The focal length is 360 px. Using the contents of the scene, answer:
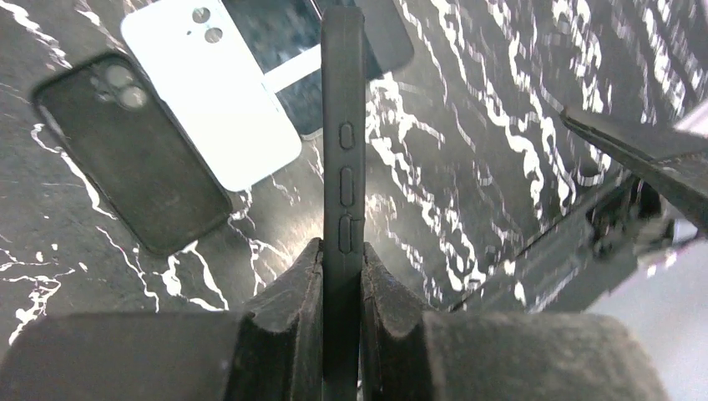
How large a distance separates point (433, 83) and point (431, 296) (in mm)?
218

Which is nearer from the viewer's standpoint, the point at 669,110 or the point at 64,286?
the point at 64,286

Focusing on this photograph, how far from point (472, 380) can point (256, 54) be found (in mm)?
314

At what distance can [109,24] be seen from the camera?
26.8 cm

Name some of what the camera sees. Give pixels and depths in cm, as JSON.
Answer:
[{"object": "white phone", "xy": [212, 91], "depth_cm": 28.9}, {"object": "dark phone case", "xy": [342, 142], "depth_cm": 10.0}, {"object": "black case", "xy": [129, 150], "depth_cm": 27.4}]

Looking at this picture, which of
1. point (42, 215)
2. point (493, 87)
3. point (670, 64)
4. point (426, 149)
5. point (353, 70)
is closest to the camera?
point (353, 70)

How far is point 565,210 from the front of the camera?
0.429m

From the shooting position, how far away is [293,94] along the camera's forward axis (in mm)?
310

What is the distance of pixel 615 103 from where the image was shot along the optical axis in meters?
0.449

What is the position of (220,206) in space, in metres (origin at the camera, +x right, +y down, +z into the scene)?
(-0.105, 0.002, 0.298)

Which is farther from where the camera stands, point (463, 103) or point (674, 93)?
point (674, 93)

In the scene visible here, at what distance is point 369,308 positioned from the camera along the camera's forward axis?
8.3 cm

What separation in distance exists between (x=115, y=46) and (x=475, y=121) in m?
0.331

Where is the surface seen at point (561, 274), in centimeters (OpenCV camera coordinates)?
(25.8, 8.5, 43.2)

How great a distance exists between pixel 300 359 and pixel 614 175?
525 mm

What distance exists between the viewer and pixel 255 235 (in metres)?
0.311

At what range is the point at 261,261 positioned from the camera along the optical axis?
31.5 cm

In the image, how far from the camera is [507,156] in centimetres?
39.6
